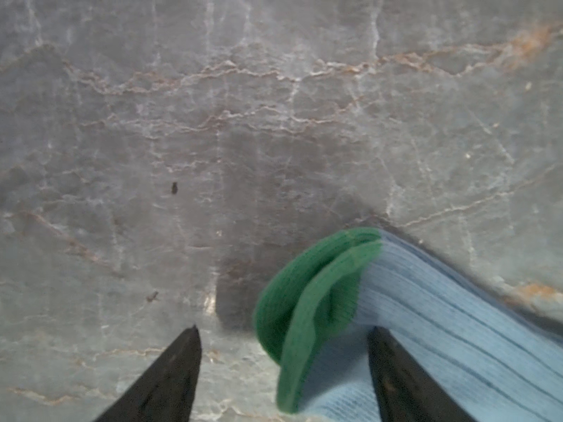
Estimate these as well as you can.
How far from the camera would you say the spot at pixel column 336, row 146 is? Answer in a sentence.
=> From the viewpoint of this photo, the spot at pixel column 336, row 146 is 10.3 cm away.
Could you estimate how far the spot at pixel column 287, row 100 is from the camera? Answer in a sentence.
=> The spot at pixel column 287, row 100 has a depth from the camera of 10.2 cm.
How far away from the viewer does the spot at pixel column 454, row 115 sit? Answer in a sentence.
=> Relative to the camera, the spot at pixel column 454, row 115 sits at a depth of 10.0 cm.
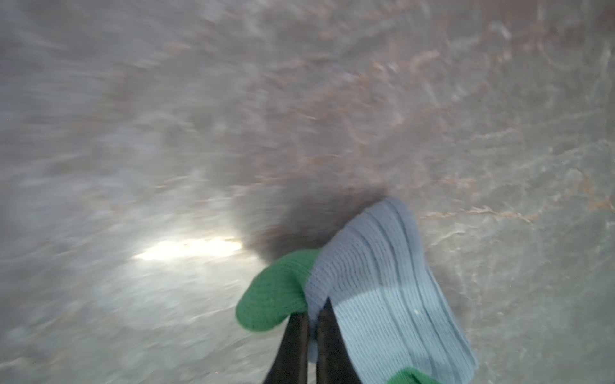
How far from the camera would you say the spot at pixel column 400, row 89 is? Answer in a sentence.
=> From the viewpoint of this photo, the spot at pixel column 400, row 89 is 9.7 cm away.
Could you estimate how far the spot at pixel column 133, row 126 is from the camera? Answer in a sentence.
=> The spot at pixel column 133, row 126 has a depth from the camera of 8.9 cm.
How far away from the viewer does the spot at pixel column 67, row 215 sit? Answer in a sentence.
=> Relative to the camera, the spot at pixel column 67, row 215 sits at a depth of 9.6 cm.
